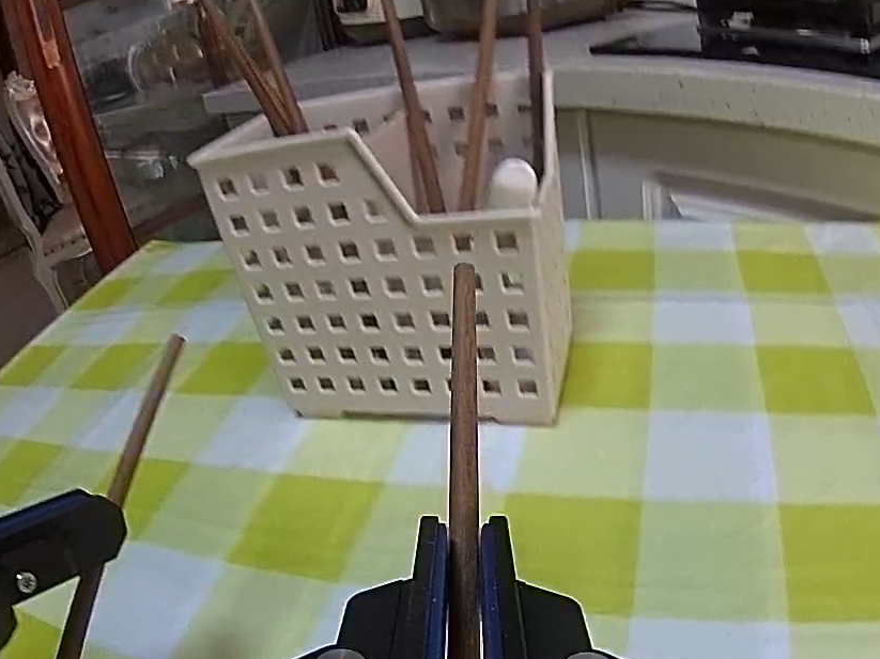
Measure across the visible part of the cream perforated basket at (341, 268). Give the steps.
Real size ≈ 16.3 cm
Opposite edges: (368, 89), (394, 415)
Size in pixels = √((394 − 368)² + (415 − 89)²) = 327 px
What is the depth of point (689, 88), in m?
0.493
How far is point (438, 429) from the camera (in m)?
0.317
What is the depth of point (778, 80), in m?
0.443
